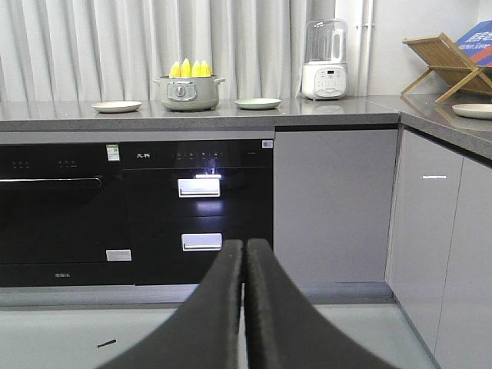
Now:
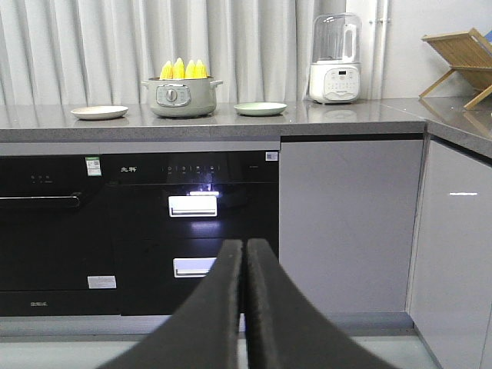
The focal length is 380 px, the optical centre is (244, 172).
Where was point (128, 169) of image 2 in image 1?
[143, 155]
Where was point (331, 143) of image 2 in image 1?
[319, 132]
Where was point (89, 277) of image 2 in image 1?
[107, 251]
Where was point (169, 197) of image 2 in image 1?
[178, 180]
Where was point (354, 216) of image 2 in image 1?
[339, 196]
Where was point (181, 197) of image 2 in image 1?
[188, 179]
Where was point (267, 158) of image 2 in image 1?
[263, 146]
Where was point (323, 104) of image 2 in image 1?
[314, 100]
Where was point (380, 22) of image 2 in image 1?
[366, 27]
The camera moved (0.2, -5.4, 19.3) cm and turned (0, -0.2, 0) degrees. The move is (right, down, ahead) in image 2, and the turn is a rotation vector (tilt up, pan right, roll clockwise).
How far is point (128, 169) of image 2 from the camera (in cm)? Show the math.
Same point in image 1: (143, 155)
Lens distortion: small
With the camera's turn undone = (143, 155) rotated by (0, 0.2, 0) degrees = (144, 155)
Disparity in x = 144 - 128 = 16 px
Pixels from centre = 144 - 244 = -100 px
Depth = (focal length * move right - pixels from centre * move ahead) / disparity = (380 * 0.2 - (-100) * 19.3) / 16 = (76 - (-1930)) / 16 = 2006 / 16 = 125.4 cm
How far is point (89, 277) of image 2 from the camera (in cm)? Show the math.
Same point in image 1: (107, 251)
Lens distortion: small
With the camera's turn undone = (107, 251) rotated by (0, 0.2, 0) degrees = (108, 251)
Disparity in y = 251 - 277 = -26 px
Pixels from centre = 251 - 172 = 79 px
Depth = (focal length * move down - pixels from centre * move ahead) / disparity = (380 * (-5.4) - 79 * 19.3) / (-26) = (-2052 - 1524.7) / (-26) = -3576.7 / (-26) = 137.6 cm
